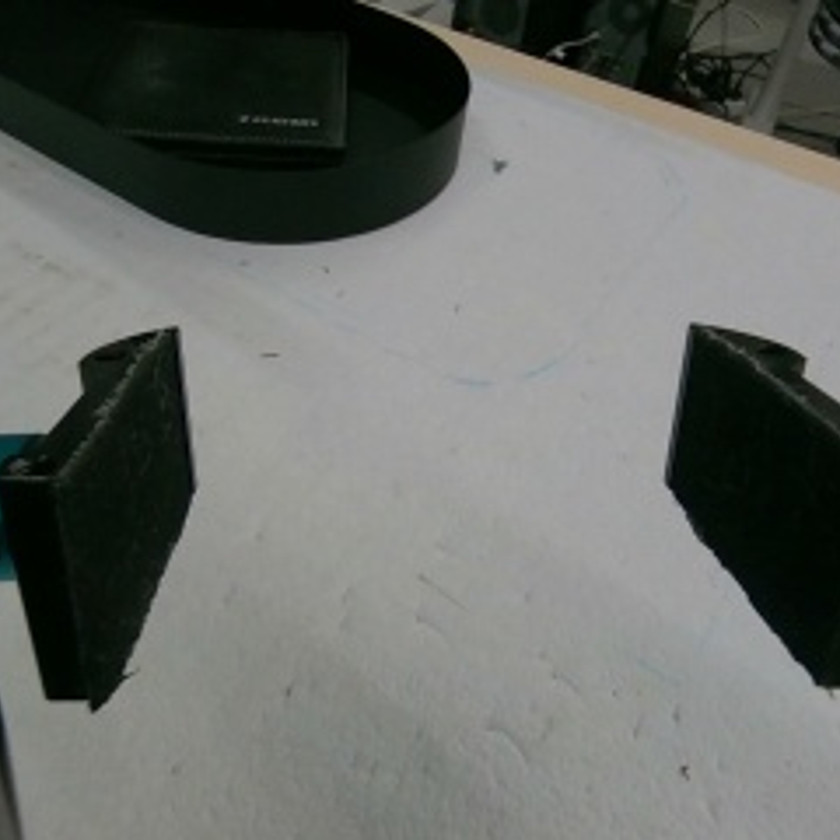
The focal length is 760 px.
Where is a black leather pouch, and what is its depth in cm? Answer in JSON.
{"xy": [229, 96], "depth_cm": 32.2}
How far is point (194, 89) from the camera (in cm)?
32.6
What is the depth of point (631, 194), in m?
0.312
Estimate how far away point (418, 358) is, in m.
0.242
